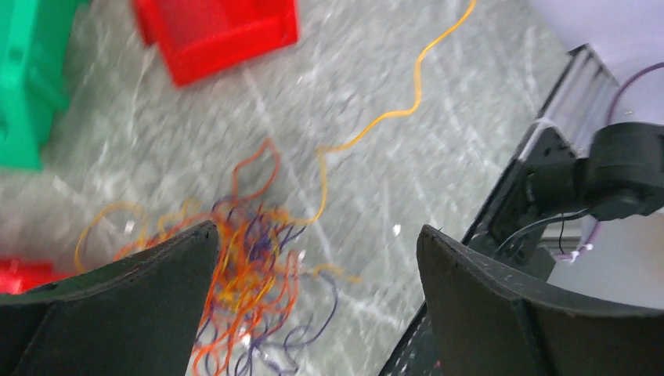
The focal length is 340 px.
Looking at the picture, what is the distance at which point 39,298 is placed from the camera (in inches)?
2.60

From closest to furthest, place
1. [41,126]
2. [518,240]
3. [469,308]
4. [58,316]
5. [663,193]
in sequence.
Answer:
[58,316]
[469,308]
[41,126]
[663,193]
[518,240]

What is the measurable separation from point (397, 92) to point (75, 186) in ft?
1.038

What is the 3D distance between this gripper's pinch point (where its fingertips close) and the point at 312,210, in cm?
17.3

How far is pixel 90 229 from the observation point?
251 mm

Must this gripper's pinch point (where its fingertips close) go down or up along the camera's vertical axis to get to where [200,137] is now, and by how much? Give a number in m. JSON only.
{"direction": "up", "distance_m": 0.063}

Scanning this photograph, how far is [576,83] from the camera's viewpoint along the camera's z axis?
0.516 m

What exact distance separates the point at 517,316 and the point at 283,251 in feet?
0.825

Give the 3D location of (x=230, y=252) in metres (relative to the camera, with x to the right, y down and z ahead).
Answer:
(-0.085, 0.053, 0.286)

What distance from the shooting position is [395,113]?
14.83 inches

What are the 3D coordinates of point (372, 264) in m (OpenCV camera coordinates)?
(0.041, 0.074, 0.338)

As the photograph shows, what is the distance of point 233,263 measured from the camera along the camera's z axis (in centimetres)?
28.5

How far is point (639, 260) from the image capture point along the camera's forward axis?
51.1cm

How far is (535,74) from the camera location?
0.486 m

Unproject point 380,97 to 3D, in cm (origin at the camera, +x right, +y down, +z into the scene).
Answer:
(5.5, -10.2, 37.2)

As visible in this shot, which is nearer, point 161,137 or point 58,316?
point 58,316

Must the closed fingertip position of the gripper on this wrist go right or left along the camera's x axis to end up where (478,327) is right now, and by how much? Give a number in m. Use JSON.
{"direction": "right", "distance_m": 0.044}

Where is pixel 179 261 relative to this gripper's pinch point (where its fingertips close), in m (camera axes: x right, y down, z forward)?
(-0.044, 0.006, -0.039)

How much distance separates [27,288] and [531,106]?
1.825 feet

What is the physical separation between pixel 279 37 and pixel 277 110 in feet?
0.213

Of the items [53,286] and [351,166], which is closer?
[53,286]

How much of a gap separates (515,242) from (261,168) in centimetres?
31.5

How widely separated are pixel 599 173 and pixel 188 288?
1.254 feet

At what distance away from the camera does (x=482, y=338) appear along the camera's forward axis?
0.084 metres

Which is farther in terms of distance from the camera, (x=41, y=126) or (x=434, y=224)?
(x=434, y=224)

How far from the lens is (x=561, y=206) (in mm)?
391

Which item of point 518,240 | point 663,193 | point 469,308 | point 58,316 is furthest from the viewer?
point 518,240
